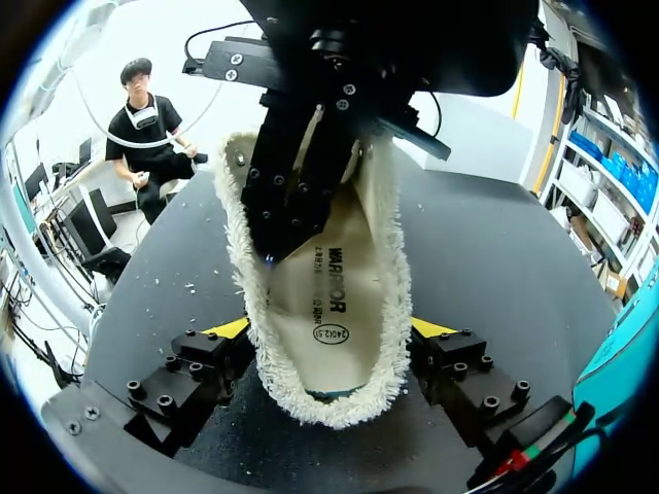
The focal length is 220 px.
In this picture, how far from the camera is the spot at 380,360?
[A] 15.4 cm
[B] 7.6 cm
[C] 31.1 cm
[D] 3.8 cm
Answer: [B] 7.6 cm
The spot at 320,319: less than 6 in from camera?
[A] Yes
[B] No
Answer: [A] Yes
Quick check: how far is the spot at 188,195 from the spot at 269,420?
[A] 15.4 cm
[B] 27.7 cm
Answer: [B] 27.7 cm
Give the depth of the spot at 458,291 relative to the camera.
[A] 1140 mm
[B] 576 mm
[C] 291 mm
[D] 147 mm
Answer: [D] 147 mm
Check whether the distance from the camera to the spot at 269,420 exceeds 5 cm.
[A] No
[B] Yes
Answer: [B] Yes
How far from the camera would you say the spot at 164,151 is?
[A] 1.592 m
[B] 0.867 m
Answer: [B] 0.867 m
